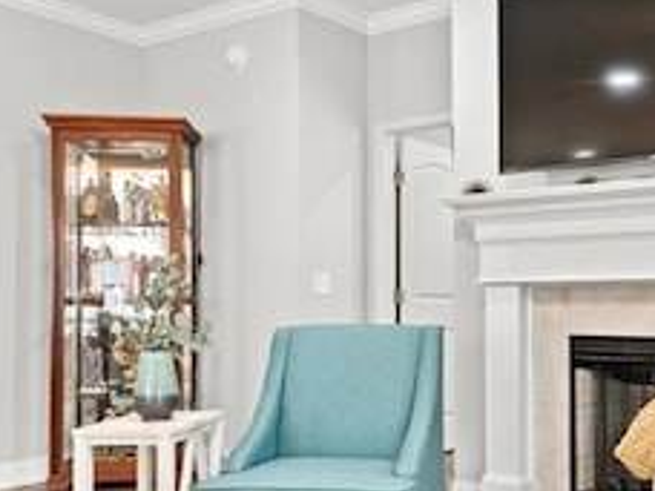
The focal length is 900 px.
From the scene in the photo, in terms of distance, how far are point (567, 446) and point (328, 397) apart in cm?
121

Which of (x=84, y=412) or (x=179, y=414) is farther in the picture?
(x=84, y=412)

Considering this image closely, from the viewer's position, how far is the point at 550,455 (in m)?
3.79

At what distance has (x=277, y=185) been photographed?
16.3 feet

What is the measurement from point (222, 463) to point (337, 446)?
0.42 m

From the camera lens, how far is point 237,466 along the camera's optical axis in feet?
9.65

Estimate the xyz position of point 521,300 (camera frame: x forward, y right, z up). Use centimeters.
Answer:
(387, 86, -24)

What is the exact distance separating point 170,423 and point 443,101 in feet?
8.76

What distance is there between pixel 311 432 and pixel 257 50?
2622 millimetres

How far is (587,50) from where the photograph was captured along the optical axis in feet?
12.1

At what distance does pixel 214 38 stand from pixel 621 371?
3.04 meters

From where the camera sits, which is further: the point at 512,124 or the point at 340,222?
the point at 340,222

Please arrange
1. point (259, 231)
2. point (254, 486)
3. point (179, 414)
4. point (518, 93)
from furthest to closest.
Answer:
point (259, 231)
point (518, 93)
point (179, 414)
point (254, 486)

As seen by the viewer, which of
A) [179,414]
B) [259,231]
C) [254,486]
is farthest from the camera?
[259,231]

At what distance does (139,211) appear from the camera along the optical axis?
17.1 feet

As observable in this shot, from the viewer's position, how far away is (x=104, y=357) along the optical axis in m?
5.12

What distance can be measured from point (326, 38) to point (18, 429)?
272 cm

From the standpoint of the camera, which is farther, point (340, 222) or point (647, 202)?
point (340, 222)

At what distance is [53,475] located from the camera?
4883 millimetres

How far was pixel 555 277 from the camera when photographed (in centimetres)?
369

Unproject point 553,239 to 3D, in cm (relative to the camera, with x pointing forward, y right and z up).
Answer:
(371, 95, 2)

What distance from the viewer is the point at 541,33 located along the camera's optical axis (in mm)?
3849

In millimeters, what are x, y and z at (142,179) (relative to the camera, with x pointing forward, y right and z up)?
(5214, -1002, 347)
